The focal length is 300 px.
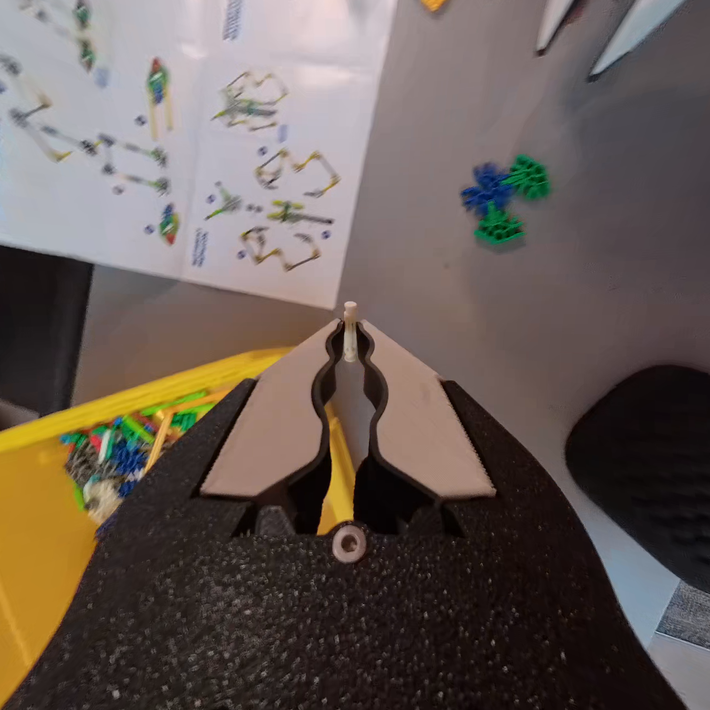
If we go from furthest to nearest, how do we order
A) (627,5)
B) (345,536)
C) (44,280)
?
(44,280), (627,5), (345,536)

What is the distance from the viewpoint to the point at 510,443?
2.97 inches

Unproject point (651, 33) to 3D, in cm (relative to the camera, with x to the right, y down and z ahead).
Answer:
(21.2, -23.0, 21.3)

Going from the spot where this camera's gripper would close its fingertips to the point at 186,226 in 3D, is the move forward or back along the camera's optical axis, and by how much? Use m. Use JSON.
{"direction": "forward", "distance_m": 0.114}

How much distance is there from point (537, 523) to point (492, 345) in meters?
0.21

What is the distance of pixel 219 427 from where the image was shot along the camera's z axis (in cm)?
7.9

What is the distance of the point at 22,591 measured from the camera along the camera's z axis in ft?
0.81

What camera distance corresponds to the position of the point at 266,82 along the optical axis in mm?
248

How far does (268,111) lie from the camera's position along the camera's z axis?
25.0 centimetres

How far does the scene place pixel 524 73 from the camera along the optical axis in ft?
0.74

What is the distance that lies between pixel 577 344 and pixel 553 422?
2.64 inches

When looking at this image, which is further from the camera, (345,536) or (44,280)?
(44,280)

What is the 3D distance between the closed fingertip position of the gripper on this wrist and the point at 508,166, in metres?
0.20

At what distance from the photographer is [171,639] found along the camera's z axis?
4.1 cm

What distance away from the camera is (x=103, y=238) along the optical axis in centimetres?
25.0

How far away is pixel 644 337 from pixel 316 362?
273 mm

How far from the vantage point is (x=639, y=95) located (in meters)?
0.22

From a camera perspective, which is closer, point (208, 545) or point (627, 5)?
point (208, 545)

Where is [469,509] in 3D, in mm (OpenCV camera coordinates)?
(24, 32, 62)

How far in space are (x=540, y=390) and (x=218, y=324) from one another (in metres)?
0.29

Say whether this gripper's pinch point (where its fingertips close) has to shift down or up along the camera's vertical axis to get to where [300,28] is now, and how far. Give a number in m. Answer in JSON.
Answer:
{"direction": "up", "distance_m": 0.250}

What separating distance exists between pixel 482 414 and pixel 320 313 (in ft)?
0.65

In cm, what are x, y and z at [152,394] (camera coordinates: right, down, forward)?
(-13.1, 2.6, 19.2)

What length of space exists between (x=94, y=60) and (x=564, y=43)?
0.35 metres

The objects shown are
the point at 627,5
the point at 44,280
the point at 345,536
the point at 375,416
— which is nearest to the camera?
the point at 345,536

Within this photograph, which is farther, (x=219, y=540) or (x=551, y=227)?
(x=551, y=227)

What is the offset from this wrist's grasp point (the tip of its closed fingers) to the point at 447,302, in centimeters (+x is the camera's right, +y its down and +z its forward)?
(7.8, -2.9, 9.7)
